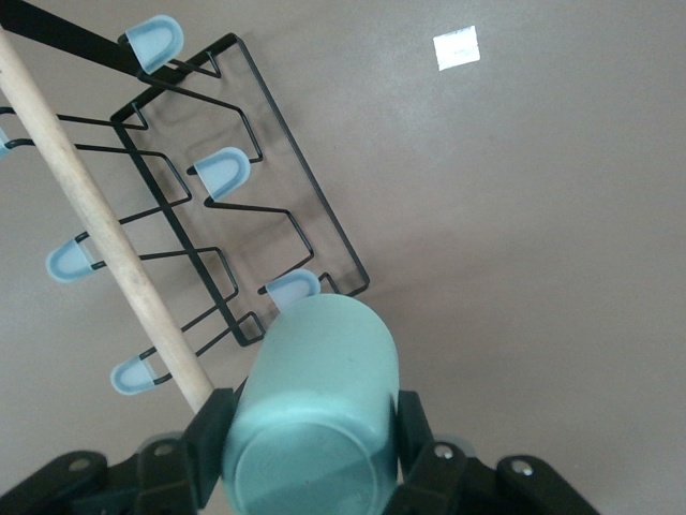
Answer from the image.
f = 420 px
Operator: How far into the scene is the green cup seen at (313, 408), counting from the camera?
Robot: 12.5 centimetres.
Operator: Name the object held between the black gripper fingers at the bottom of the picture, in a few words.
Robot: a teal cup
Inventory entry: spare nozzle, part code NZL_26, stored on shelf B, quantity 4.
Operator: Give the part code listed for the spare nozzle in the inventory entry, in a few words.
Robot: NZL_26
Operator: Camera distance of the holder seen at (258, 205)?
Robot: 35.2 centimetres.
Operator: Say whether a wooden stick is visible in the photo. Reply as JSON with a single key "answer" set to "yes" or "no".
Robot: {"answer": "yes"}
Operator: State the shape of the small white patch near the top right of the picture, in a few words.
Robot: roughly square
